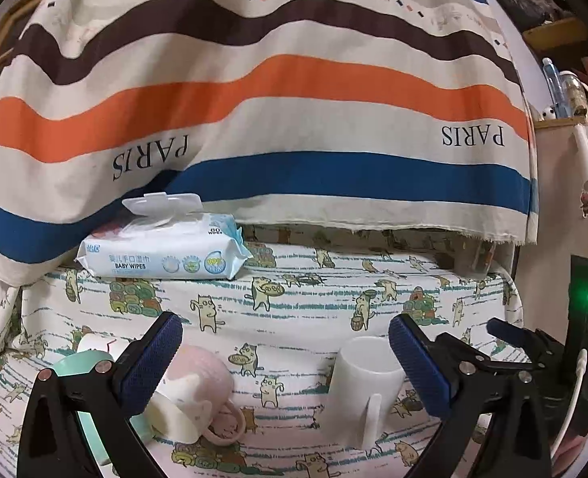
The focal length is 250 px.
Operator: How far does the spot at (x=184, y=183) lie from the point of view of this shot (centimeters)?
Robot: 30.2 cm
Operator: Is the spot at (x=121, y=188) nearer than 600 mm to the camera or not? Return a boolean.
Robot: true
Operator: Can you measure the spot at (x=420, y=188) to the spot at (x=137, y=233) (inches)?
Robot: 15.5 in
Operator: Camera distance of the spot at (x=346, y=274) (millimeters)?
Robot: 345 mm
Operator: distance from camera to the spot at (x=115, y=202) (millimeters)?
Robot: 250 mm
